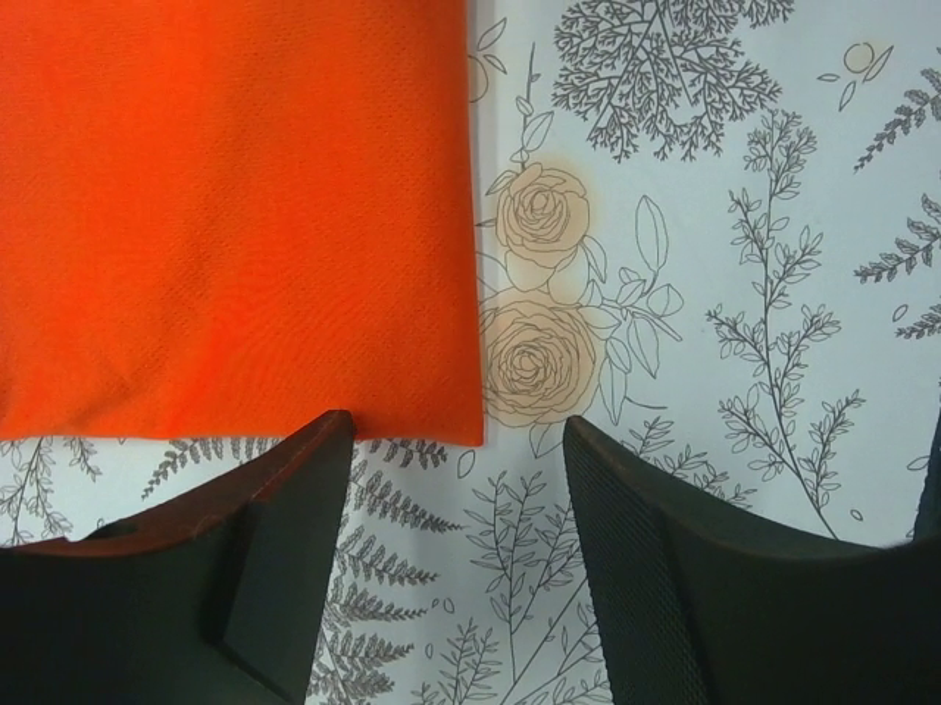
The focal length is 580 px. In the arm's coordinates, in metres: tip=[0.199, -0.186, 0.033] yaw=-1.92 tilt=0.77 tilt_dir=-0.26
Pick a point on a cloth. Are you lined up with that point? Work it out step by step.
Cloth: pixel (237, 221)
Where the gripper would land if lowered straight down: (459, 414)
Gap right in the image ~ -0.061 m
Gap up in the image ~ 0.054 m
Image right, in the arm's axes = (cos(yaw), sin(yaw)) = (cos(-1.92), sin(-1.92)) = (-0.342, -0.940)
Image up, in the arm's axes = (-sin(yaw), cos(yaw)) = (0.940, -0.342)
Move = gap right * image right + gap up * image up = -0.061 * (-0.342, -0.940) + 0.054 * (0.940, -0.342) = (0.072, 0.039) m
Goal = tip + move = (0.199, -0.186) + (0.072, 0.039) = (0.271, -0.147) m
Length of the move = sqrt(0.072**2 + 0.039**2) = 0.082 m
Lined up (within 0.02 m)? 0.082 >= 0.02, so no
